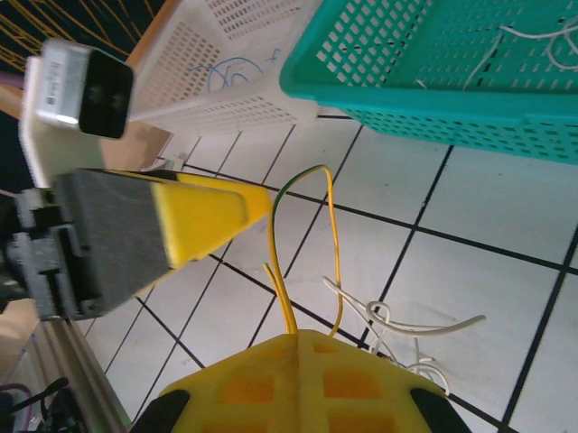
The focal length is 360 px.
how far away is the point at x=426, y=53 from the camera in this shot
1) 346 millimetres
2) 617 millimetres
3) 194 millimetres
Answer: 1
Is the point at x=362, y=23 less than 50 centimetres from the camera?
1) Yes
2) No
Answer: 1
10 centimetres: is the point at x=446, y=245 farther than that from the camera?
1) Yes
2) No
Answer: 1
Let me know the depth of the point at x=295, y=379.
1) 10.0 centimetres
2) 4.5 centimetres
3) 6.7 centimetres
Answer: 3
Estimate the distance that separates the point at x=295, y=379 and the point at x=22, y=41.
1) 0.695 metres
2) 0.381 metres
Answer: 1
